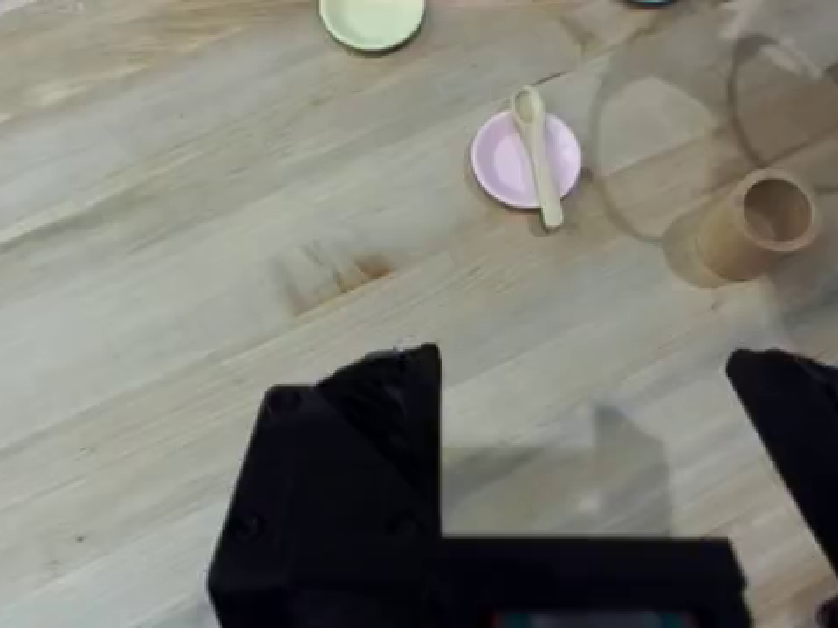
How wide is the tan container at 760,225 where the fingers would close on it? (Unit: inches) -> 2.1 in
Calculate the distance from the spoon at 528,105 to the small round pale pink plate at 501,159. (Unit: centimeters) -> 4.3 cm
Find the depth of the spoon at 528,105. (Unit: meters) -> 0.464 m
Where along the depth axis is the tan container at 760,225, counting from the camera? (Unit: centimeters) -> 44.3 cm
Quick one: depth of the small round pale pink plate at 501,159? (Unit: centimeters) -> 46.7 cm
